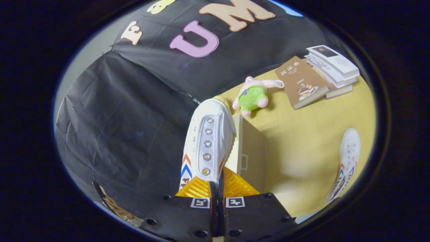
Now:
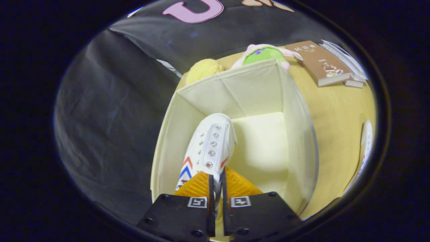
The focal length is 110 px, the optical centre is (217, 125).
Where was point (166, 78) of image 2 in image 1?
[190, 107]
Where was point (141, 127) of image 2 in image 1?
[174, 147]
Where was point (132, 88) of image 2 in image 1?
[165, 118]
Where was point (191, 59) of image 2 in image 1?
[208, 91]
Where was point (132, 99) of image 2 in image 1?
[166, 126]
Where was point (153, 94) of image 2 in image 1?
[182, 122]
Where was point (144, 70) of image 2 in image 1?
[171, 102]
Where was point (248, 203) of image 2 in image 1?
on the gripper
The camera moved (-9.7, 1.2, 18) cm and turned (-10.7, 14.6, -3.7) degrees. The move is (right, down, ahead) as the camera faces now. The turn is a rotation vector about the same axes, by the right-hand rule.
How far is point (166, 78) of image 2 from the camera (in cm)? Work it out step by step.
In image 1: (190, 107)
Lens distortion: too large to triangulate
Depth by eye ≈ 69.1 cm
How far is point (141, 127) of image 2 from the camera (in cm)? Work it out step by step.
In image 1: (174, 147)
Lens distortion: too large to triangulate
Depth by eye ≈ 51.1 cm
